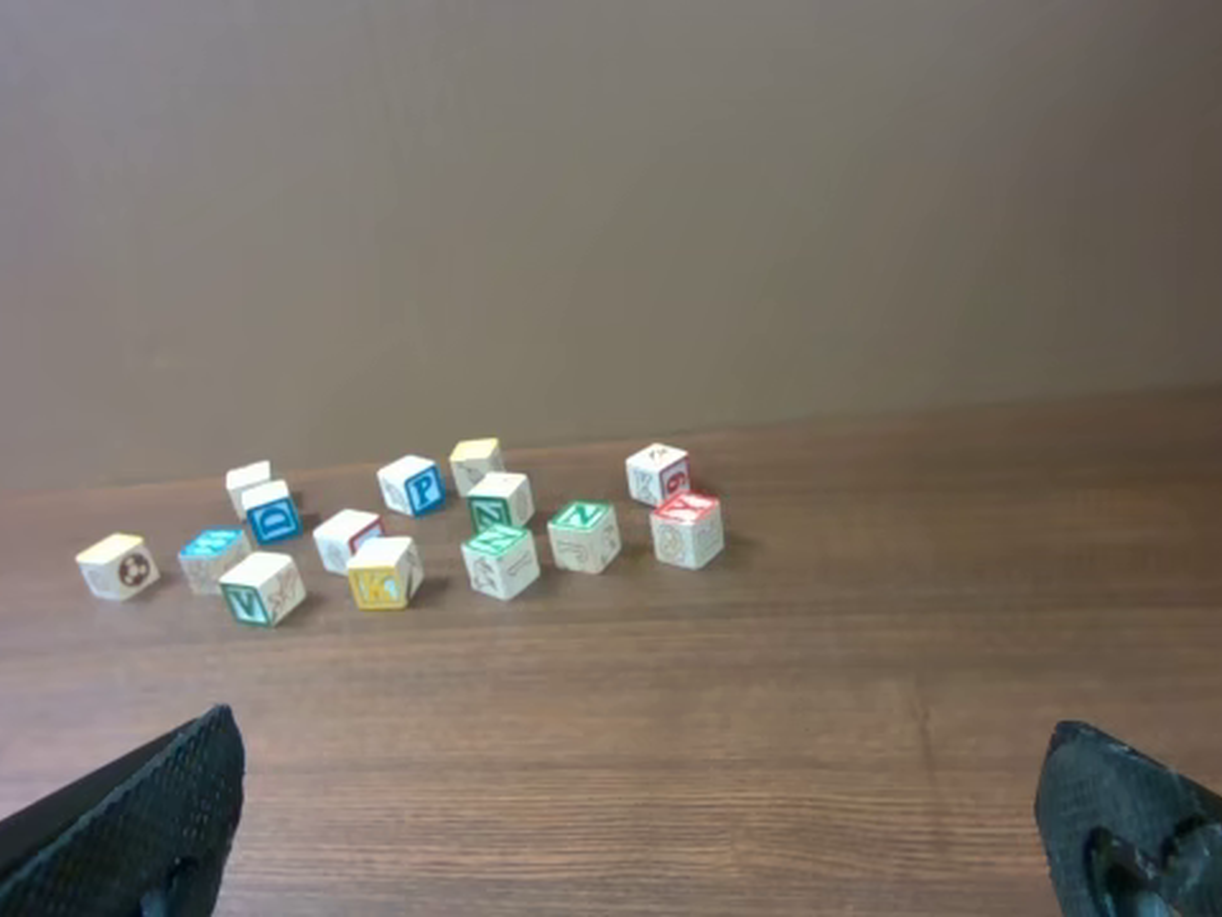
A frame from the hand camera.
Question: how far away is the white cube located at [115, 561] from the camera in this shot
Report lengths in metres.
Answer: 0.517 m.

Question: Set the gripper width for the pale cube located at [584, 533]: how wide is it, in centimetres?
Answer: 4.0 cm.

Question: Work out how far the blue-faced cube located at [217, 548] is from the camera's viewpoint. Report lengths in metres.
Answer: 0.509 m.

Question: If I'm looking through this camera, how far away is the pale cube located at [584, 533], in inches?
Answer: 18.4 in.

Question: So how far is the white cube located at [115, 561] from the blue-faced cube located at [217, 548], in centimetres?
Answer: 7.0 cm.

